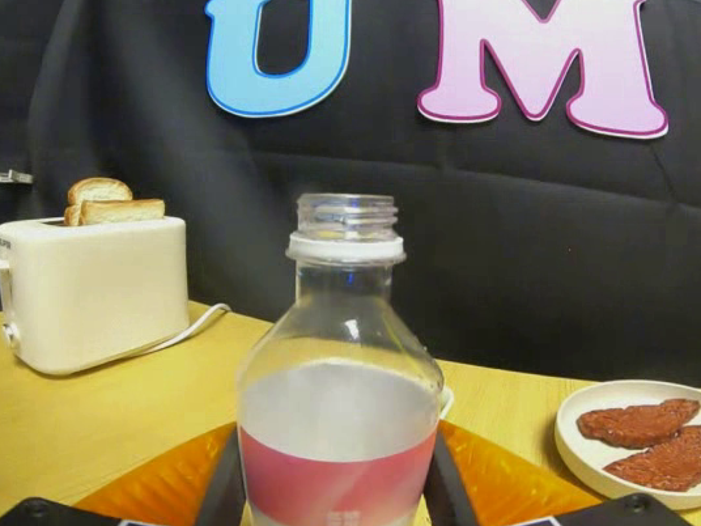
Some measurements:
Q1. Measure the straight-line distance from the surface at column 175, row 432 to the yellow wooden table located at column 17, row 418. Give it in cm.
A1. I get 16.4 centimetres.

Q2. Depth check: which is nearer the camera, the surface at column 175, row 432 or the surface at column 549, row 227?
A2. Pretty sure it's the surface at column 175, row 432.

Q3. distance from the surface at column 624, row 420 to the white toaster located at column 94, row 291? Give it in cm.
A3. 50.4 centimetres

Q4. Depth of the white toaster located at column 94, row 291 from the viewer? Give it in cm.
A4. 38.1 centimetres.

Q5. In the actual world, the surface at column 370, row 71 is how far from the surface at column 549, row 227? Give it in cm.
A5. About 34.8 centimetres, straight-line.

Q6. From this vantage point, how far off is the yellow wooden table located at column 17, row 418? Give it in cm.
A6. It's about 27.3 centimetres away.

